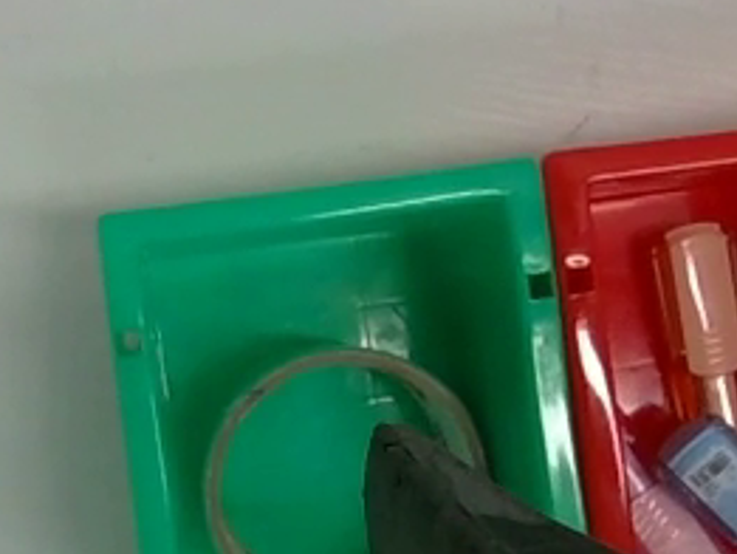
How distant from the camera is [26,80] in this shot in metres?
0.36

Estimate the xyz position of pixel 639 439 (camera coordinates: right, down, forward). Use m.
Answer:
(0.087, 0.054, 0.381)

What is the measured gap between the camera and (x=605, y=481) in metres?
0.30

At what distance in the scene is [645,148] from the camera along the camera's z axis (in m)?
0.31

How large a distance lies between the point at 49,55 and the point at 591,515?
22.3cm

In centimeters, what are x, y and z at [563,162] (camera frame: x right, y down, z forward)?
(5.0, -3.0, 30.5)

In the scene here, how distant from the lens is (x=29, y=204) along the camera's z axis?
360 mm

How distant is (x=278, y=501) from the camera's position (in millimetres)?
366

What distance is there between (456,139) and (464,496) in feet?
0.91

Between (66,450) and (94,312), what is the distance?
0.05m

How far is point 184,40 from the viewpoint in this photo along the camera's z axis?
0.37 m

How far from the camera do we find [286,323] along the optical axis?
36.9 cm

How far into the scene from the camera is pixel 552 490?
302 millimetres

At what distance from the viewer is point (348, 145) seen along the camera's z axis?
1.239ft

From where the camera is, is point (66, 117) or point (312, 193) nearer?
point (312, 193)

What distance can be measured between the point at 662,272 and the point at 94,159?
189 millimetres

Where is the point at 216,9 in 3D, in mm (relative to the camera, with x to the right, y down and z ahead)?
(-52, -90, 373)

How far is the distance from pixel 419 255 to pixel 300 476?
3.27 inches

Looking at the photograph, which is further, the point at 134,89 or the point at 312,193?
the point at 134,89

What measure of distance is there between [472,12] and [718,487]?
0.17m
